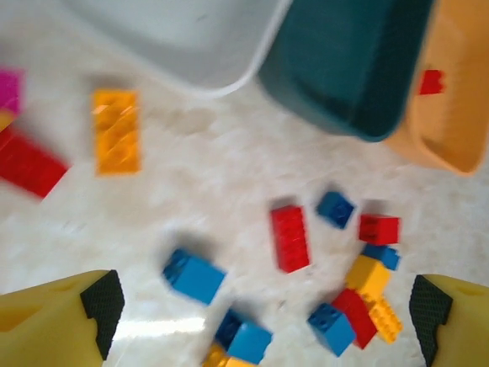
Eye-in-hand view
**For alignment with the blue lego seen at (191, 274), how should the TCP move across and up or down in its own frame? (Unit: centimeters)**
6.1 centimeters to the left and 12.6 centimeters down

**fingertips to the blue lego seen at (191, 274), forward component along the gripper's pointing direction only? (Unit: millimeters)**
135 millimeters

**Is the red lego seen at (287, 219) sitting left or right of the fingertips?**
right

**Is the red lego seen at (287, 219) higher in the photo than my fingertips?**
yes

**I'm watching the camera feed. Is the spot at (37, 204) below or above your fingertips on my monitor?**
above

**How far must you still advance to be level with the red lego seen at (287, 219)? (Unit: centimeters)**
20.8 centimeters

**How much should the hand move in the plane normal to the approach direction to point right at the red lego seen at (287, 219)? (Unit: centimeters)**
2.1 centimeters to the right and 12.1 centimeters down

